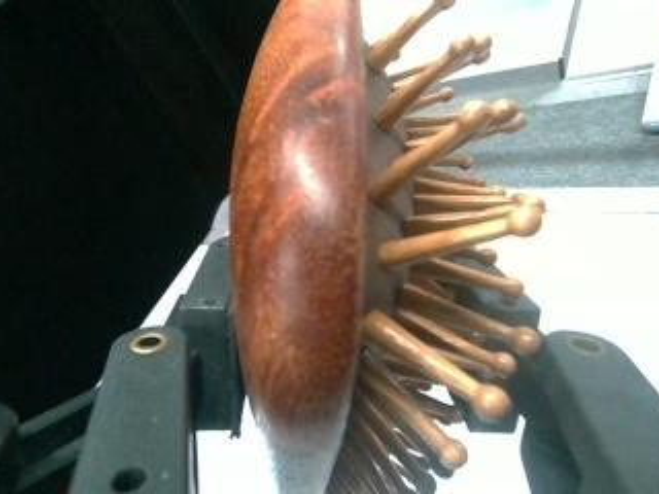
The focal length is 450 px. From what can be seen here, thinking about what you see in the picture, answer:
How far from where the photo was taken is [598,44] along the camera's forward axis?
5.199ft

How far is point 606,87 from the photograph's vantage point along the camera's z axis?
1.449m

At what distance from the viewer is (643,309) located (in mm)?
325

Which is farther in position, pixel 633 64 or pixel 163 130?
pixel 633 64

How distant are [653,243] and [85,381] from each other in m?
1.274

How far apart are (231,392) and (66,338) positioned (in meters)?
1.245

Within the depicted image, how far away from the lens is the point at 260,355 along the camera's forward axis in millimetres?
60

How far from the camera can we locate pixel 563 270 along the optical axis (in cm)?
37.1

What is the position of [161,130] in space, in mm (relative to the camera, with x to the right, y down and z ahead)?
(-468, -324, 1213)

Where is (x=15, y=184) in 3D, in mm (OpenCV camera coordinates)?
(-700, -140, 942)

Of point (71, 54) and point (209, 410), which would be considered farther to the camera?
point (71, 54)

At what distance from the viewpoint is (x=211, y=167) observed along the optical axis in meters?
1.387

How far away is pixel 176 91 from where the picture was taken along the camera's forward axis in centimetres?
121.8

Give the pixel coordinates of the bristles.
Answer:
[445, 237]

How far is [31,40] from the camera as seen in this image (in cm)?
90.9

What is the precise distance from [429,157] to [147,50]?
1266 millimetres

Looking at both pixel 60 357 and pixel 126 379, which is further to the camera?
pixel 60 357

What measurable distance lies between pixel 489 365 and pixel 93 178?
46.83 inches
